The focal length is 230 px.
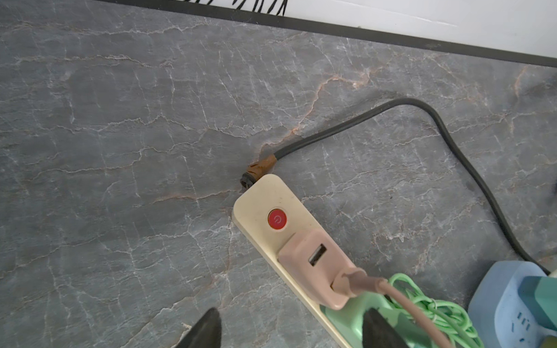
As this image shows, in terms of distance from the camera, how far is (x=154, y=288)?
0.172 meters

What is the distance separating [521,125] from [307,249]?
1.305 feet

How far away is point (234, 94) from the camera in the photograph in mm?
229

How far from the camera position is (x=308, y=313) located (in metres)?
0.188

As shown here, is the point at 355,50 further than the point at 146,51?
Yes

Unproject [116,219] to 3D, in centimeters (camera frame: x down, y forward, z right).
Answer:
(3.3, 18.0, -12.2)

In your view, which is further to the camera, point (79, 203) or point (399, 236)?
point (399, 236)

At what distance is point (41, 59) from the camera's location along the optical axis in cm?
20.1

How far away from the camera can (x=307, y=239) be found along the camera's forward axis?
0.127 metres

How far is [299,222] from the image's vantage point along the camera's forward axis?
17.9 centimetres

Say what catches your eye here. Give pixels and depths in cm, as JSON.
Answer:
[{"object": "green adapter", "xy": [350, 316], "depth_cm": 11.9}, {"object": "pink adapter", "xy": [315, 266], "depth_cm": 12.3}]

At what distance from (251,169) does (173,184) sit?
0.065m

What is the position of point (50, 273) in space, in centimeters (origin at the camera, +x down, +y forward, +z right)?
(6.4, 16.3, -15.4)

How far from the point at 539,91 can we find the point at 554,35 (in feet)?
0.341

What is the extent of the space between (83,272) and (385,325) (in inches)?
7.74

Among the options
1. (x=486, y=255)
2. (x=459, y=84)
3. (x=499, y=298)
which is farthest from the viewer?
(x=459, y=84)

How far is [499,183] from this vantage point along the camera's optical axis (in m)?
0.274

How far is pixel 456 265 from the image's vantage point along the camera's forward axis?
9.03 inches
